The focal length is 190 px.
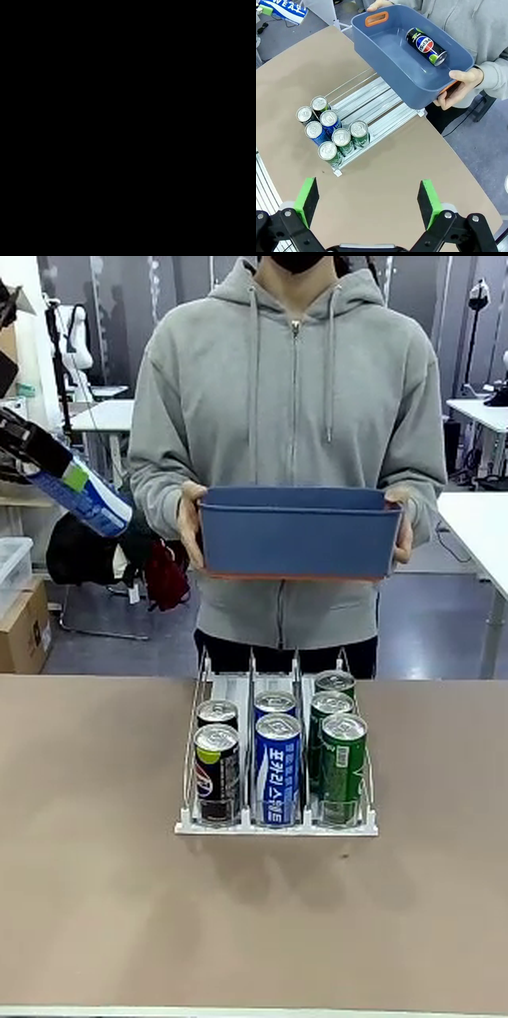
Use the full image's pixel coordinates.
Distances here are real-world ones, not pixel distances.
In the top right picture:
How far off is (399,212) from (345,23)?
220.0cm

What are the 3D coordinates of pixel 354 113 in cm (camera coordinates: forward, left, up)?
(67.8, 9.9, 4.5)

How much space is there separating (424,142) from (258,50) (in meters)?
2.350

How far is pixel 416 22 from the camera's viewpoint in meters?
0.495

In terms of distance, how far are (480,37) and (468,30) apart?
4.1cm

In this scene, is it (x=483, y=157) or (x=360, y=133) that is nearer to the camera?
(x=360, y=133)

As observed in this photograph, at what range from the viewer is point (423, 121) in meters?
0.681

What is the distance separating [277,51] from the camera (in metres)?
1.889

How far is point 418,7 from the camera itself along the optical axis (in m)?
0.545

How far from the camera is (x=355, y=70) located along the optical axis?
75.8 centimetres

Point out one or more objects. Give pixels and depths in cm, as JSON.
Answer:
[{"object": "dispenser", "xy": [381, 107], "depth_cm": 69.0}]

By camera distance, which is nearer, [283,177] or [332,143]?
[332,143]

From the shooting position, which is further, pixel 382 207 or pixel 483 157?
pixel 483 157

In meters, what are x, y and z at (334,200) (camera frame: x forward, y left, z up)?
(0.569, 0.152, -0.244)

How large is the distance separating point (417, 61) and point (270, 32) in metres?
2.462

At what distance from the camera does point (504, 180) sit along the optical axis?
1488 millimetres

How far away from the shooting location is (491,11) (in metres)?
0.364

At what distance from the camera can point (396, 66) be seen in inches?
15.69
